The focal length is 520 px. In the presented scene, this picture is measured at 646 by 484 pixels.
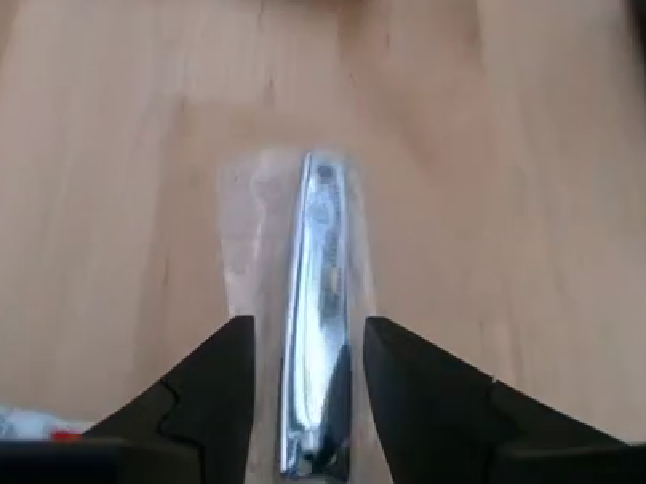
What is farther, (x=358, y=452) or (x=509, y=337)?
(x=509, y=337)

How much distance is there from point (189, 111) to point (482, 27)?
9.9 centimetres

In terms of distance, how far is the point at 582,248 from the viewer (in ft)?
0.499

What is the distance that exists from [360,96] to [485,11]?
58mm

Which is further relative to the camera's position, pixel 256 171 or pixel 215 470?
pixel 256 171

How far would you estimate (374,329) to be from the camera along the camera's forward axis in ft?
0.325

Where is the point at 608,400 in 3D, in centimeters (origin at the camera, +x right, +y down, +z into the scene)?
(7.1, 4.0, 13.7)

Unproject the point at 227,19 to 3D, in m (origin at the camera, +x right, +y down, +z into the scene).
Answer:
(-0.028, -0.065, 0.150)

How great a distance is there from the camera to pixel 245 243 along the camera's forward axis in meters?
0.128

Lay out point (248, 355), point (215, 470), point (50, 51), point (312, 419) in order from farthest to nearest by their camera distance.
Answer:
point (50, 51) → point (312, 419) → point (248, 355) → point (215, 470)

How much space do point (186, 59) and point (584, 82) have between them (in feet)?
0.409

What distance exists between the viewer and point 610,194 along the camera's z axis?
0.161 metres

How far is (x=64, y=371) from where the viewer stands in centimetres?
10.7

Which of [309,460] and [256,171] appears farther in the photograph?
[256,171]

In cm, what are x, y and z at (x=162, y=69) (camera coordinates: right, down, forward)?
(-4.4, -4.7, 13.9)

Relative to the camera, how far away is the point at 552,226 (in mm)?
152

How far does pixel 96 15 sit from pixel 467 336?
13.3 centimetres

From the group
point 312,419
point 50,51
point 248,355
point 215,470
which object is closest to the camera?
point 215,470

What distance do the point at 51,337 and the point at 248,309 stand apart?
45 millimetres

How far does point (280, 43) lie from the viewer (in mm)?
151

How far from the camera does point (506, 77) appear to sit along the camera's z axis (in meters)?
0.167

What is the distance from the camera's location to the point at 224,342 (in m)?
0.089

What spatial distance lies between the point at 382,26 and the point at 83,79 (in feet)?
0.295
